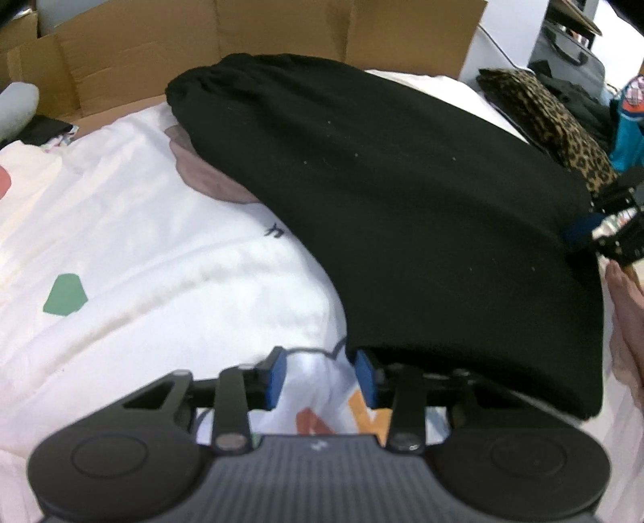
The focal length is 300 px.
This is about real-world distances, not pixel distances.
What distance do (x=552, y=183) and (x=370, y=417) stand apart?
0.335m

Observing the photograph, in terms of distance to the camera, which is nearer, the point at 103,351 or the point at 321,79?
the point at 103,351

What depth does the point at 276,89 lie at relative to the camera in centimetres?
28.5

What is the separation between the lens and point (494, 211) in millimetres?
212

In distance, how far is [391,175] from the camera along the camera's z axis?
0.222 meters

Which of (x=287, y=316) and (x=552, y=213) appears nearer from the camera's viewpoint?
(x=287, y=316)

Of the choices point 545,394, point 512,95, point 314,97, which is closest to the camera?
point 545,394

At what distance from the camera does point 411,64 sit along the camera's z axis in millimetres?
407

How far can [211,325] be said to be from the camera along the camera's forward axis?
0.521 feet

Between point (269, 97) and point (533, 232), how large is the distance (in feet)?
0.958

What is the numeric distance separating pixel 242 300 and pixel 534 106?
18.65 inches

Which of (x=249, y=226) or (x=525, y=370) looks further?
(x=249, y=226)

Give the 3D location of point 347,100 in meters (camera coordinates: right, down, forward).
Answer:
(0.026, -0.210, 0.285)

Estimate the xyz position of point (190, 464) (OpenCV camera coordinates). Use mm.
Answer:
(-27, 36, 48)

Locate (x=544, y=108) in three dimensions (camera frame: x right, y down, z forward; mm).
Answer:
(323, -263, 284)

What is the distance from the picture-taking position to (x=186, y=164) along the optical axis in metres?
0.232

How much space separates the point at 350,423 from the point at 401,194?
0.167 m

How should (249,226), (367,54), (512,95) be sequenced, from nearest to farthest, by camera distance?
(249,226) < (512,95) < (367,54)

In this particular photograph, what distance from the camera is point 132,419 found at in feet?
0.196

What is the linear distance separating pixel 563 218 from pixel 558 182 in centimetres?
7.6

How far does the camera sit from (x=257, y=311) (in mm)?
168

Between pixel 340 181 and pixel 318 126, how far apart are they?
6.9 centimetres

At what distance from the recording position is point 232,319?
0.534 feet
